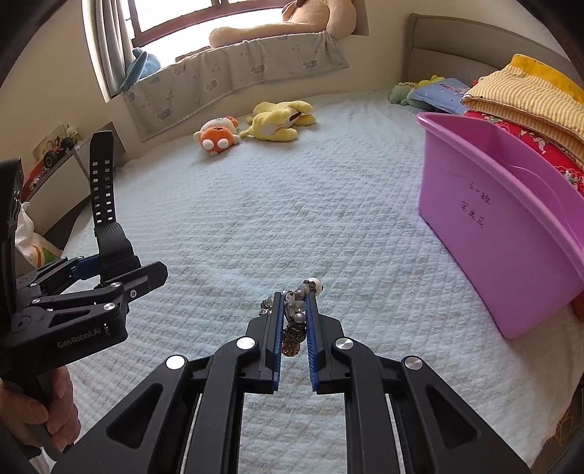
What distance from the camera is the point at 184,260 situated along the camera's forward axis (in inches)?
14.72

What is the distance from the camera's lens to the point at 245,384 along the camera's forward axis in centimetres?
6.5

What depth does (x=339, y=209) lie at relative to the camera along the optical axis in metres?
0.411

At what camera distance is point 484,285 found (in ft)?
0.767

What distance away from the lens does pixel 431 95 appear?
2.190 feet

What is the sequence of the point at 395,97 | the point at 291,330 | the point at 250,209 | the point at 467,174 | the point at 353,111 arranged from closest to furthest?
the point at 291,330
the point at 467,174
the point at 250,209
the point at 353,111
the point at 395,97

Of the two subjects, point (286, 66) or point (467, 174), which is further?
point (286, 66)

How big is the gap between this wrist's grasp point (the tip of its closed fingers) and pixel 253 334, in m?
0.044

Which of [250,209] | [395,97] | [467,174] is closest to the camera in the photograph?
[467,174]

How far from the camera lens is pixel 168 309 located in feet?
1.031

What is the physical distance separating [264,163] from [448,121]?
0.453 metres

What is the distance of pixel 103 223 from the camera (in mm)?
137

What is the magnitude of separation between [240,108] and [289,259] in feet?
3.242

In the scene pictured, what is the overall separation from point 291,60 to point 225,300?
1.181 m

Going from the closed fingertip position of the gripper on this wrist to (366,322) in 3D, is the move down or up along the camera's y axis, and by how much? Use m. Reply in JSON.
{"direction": "down", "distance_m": 0.057}

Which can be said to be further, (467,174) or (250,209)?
(250,209)

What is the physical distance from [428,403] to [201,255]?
0.393m

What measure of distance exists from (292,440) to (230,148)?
2.517 feet

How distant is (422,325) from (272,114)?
66.6 cm

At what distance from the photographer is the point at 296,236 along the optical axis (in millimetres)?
380

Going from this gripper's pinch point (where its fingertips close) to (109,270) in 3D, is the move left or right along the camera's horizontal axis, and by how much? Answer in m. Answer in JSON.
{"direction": "left", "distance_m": 0.123}

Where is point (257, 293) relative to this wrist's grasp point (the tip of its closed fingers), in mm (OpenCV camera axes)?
(-53, 27, 183)

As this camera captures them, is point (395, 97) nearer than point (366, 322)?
No

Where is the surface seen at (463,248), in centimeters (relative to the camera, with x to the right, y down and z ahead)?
(25.6, -0.1, 26.9)

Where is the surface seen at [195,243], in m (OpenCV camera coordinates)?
(-0.187, -0.011, 0.402)

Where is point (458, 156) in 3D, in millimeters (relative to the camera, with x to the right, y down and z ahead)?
(214, -119, 214)

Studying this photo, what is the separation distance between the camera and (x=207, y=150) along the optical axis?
68.4cm
